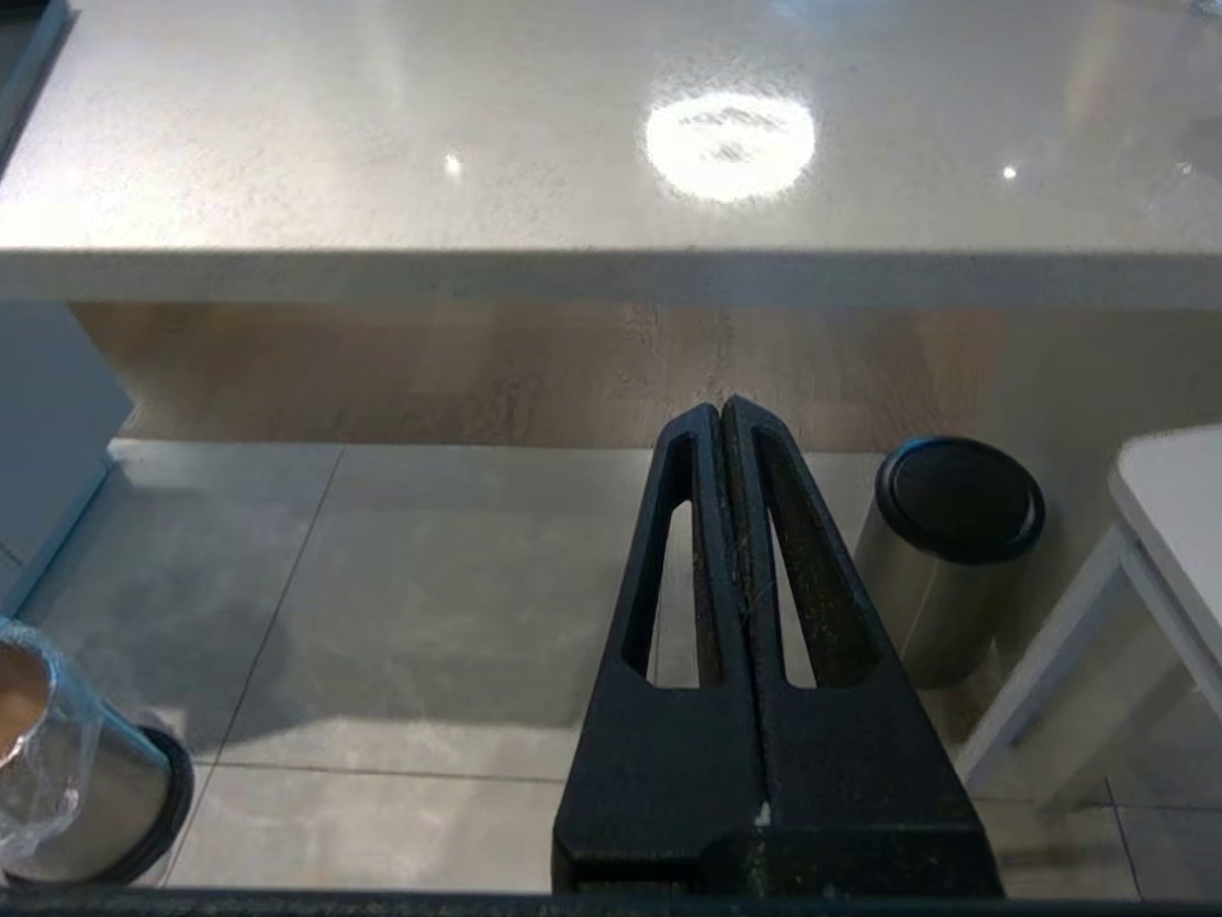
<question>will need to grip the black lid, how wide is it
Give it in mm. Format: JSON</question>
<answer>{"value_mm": 201}</answer>
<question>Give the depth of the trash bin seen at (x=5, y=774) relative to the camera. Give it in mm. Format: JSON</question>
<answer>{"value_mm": 817}</answer>
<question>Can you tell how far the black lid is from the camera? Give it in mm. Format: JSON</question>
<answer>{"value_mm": 1010}</answer>
